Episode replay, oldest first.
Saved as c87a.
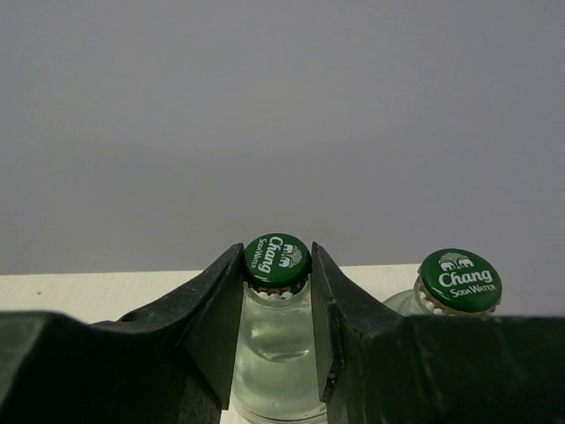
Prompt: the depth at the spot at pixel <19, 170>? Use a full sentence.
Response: The estimated depth of the spot at pixel <19, 170> from the camera is 0.311 m.

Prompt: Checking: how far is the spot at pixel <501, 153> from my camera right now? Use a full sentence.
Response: The estimated depth of the spot at pixel <501, 153> from the camera is 0.311 m.

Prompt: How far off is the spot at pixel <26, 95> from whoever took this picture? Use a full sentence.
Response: The range from the camera to the spot at pixel <26, 95> is 0.275 m.

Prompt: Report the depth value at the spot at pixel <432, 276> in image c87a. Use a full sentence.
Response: The image puts the spot at pixel <432, 276> in image c87a at a depth of 0.127 m.

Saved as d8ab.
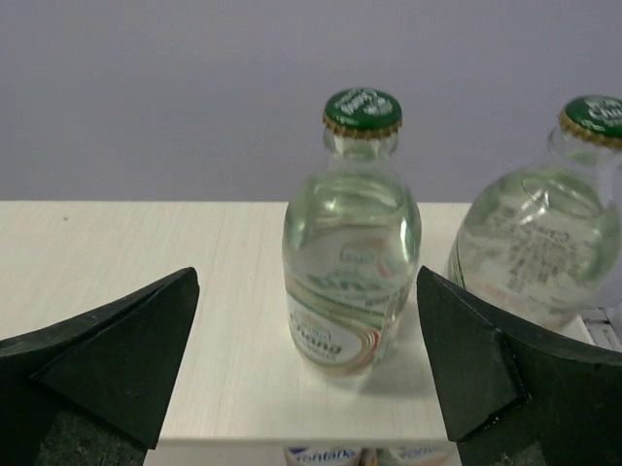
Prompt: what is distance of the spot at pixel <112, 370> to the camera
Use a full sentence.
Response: From where the picture was taken, the spot at pixel <112, 370> is about 0.089 m away.

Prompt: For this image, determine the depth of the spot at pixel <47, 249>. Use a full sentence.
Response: In this image, the depth of the spot at pixel <47, 249> is roughly 0.304 m.

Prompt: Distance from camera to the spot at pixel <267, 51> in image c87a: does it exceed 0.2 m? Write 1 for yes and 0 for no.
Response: 1

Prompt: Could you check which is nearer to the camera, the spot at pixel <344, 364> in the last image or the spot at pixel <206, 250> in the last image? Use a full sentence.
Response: Looking at the spot at pixel <344, 364> in the last image and the spot at pixel <206, 250> in the last image, the camera sits closer to the spot at pixel <344, 364> in the last image.

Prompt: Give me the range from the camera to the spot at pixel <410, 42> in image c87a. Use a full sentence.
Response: Along the camera's viewing axis, the spot at pixel <410, 42> in image c87a is 0.261 m out.

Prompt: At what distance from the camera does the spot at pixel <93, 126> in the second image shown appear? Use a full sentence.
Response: The image puts the spot at pixel <93, 126> in the second image shown at a depth of 0.449 m.

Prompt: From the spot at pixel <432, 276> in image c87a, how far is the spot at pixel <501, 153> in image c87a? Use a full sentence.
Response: Measured point to point, the spot at pixel <432, 276> in image c87a and the spot at pixel <501, 153> in image c87a are 0.243 m apart.

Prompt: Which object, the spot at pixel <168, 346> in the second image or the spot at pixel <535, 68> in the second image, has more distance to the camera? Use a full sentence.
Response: Given the spot at pixel <168, 346> in the second image and the spot at pixel <535, 68> in the second image, the farther one from the lens is the spot at pixel <535, 68> in the second image.

